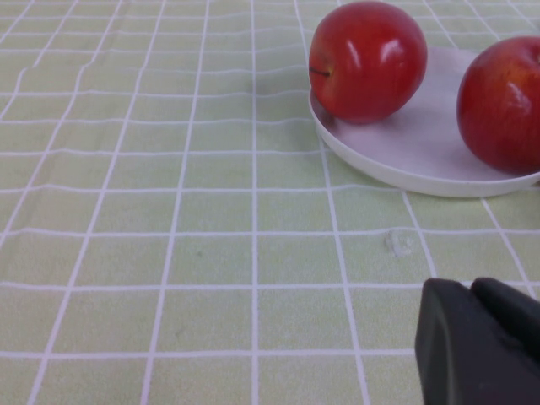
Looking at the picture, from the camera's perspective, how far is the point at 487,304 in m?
0.098

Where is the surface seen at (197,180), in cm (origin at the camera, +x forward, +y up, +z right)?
(33.2, 2.2, -4.5)

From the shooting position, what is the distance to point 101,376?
0.229m

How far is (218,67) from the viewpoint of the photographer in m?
0.445

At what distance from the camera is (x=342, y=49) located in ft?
1.092

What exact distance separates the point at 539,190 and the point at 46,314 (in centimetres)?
29.8

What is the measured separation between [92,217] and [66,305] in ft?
0.212

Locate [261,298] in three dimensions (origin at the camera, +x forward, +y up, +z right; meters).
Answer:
(0.262, -0.043, -0.003)

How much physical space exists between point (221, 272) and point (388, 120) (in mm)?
188

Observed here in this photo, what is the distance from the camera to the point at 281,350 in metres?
0.240

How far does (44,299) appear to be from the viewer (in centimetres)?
25.9

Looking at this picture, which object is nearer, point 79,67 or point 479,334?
point 479,334

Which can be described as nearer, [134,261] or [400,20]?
[134,261]

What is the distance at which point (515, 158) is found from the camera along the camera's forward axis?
0.310m

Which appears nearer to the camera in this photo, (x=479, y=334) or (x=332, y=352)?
(x=479, y=334)

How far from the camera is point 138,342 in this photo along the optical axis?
24.1 cm

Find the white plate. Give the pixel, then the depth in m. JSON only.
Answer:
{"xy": [421, 159], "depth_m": 0.348}

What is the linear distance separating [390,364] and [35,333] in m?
0.166
